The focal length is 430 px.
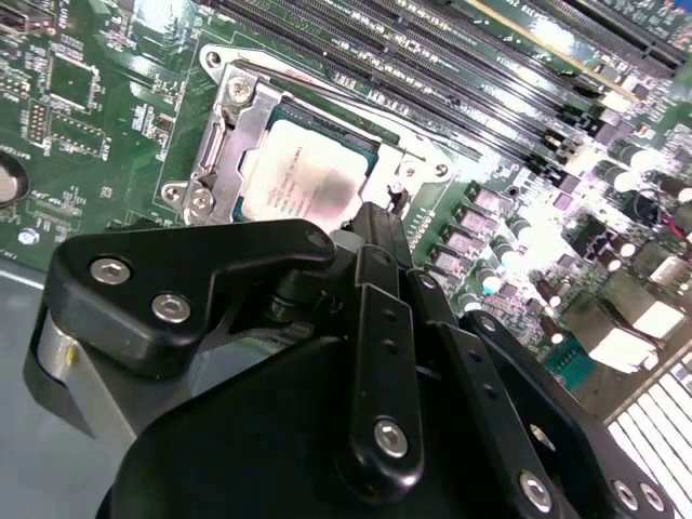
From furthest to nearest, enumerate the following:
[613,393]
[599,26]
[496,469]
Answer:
[613,393] → [599,26] → [496,469]

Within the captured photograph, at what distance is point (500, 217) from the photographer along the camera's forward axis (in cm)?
18.2

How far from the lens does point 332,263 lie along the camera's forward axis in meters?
0.116

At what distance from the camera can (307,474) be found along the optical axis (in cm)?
6.2

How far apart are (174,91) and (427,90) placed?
0.093 metres

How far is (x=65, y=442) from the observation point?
0.249 meters

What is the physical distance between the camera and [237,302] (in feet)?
0.328

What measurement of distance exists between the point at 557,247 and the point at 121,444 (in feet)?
0.595

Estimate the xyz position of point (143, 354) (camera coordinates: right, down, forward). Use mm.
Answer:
(-33, 16, 69)

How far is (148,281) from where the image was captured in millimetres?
76

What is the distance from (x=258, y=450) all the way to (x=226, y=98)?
0.421 ft

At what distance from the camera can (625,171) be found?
6.49 inches

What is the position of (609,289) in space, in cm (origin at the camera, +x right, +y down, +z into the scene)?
(12.1, 1.5, 19.3)

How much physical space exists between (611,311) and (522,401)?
110mm

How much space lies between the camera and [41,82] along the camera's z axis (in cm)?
15.6

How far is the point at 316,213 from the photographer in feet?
0.565

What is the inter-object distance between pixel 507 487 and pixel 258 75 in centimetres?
14.4

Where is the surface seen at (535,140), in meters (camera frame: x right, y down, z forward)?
(0.073, -0.044, 0.163)

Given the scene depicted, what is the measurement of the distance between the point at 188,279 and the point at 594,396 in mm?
200

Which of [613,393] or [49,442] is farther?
[49,442]

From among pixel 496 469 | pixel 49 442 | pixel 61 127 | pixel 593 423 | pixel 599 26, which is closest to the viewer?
pixel 496 469

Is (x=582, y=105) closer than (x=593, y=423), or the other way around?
(x=593, y=423)
